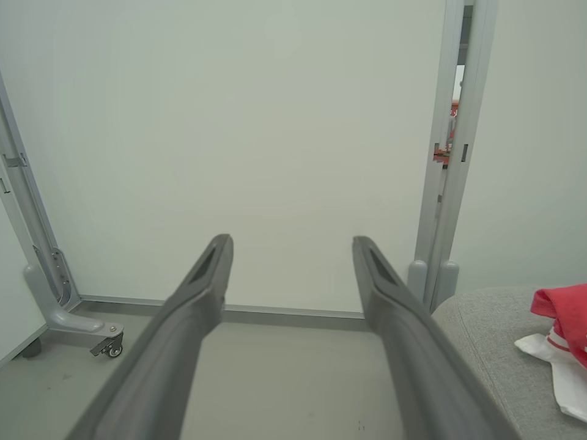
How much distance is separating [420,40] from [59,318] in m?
0.998

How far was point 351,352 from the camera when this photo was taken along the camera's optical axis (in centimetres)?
72.6

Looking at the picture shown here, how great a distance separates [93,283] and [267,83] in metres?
0.727

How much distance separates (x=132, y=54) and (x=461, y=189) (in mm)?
715

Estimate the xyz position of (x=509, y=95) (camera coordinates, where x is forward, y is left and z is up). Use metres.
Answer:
(0.535, -0.386, 0.223)

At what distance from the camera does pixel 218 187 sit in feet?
2.198

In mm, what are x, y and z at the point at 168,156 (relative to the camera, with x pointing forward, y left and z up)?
(654, 277, 142)

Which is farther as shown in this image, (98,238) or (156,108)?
(98,238)

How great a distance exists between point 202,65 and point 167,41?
7.9 centimetres

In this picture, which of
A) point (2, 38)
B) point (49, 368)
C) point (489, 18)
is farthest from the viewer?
point (49, 368)

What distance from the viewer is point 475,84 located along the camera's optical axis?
1.766 feet

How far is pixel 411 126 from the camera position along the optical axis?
0.578m

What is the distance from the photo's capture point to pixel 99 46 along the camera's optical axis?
1.894 ft

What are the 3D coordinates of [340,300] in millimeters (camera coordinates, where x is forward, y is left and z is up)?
(746, -118, -201)

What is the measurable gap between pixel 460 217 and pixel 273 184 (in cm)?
39.8

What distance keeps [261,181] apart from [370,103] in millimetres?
267

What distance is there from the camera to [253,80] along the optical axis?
577 millimetres

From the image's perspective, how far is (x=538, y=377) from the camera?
27.6cm

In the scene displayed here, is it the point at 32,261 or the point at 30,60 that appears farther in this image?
the point at 32,261

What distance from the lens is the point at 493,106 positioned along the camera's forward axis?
0.546 m

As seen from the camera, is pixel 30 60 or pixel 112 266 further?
pixel 112 266

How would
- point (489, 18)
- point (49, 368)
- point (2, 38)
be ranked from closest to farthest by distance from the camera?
point (489, 18) → point (2, 38) → point (49, 368)

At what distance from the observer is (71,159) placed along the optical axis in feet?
2.232
